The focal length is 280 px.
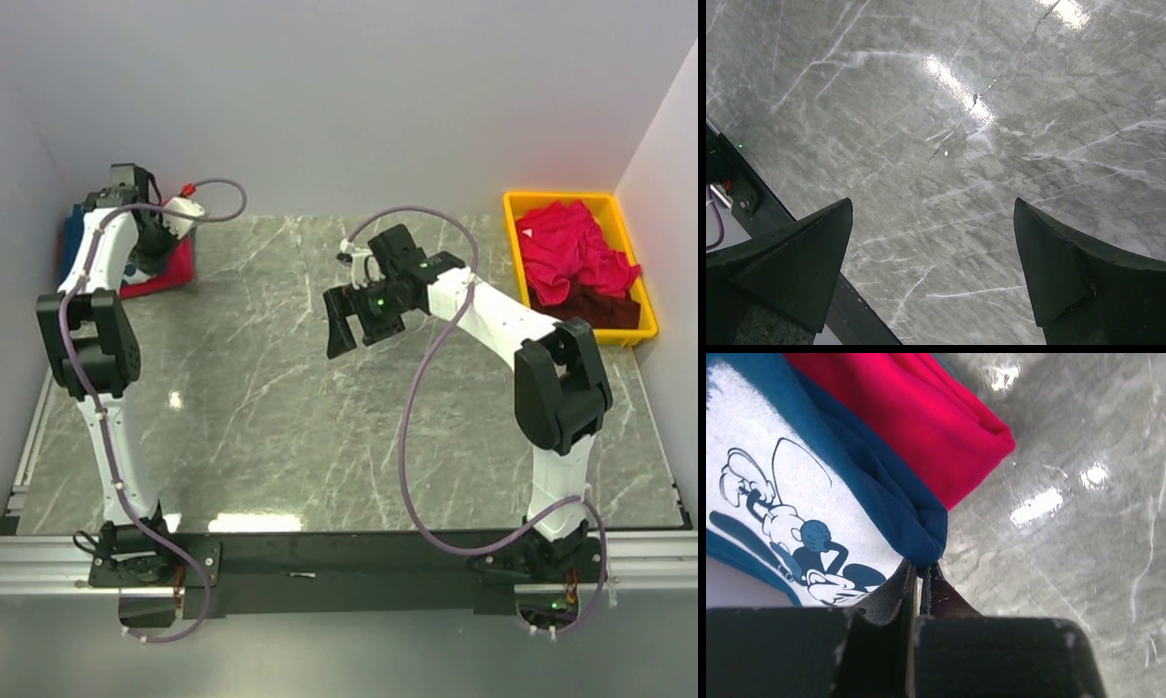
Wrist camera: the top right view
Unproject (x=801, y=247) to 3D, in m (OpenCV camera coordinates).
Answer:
(-0.048, 0.026, 0.097)

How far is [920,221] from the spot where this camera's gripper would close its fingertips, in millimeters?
146

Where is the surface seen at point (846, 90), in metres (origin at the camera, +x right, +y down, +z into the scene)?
(-0.096, -0.081, 0.284)

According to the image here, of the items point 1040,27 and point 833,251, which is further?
point 1040,27

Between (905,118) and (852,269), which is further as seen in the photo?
(852,269)

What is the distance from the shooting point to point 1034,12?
186 millimetres

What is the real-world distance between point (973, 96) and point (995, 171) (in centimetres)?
6.4

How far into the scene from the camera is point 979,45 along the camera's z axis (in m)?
0.210

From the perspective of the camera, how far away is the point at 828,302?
0.119 meters

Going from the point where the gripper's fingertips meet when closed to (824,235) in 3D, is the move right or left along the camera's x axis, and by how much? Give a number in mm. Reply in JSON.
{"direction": "left", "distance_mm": 42}

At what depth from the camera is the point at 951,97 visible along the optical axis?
23.3cm

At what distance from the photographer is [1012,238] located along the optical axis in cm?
24.7

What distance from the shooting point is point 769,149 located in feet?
1.249

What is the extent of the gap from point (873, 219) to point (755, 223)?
268 millimetres

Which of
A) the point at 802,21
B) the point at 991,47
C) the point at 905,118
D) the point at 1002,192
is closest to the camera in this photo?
the point at 991,47

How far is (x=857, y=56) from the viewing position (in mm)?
264

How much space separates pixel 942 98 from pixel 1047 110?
0.085 meters

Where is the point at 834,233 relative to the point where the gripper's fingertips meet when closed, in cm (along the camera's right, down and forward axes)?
(-4.2, 0.9, -2.4)

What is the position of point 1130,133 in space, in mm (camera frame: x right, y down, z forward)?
(123, -24, 182)

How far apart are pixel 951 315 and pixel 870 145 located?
0.680ft

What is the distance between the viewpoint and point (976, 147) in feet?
0.775

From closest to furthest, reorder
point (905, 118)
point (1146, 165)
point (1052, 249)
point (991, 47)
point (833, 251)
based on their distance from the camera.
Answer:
point (1052, 249)
point (833, 251)
point (1146, 165)
point (991, 47)
point (905, 118)

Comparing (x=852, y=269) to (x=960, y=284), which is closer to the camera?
(x=960, y=284)

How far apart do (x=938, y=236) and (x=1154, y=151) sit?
0.633ft

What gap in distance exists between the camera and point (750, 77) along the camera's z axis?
351mm

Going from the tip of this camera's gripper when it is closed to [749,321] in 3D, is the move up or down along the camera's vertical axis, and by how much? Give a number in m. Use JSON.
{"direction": "down", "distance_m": 0.020}

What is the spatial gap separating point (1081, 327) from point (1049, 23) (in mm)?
179
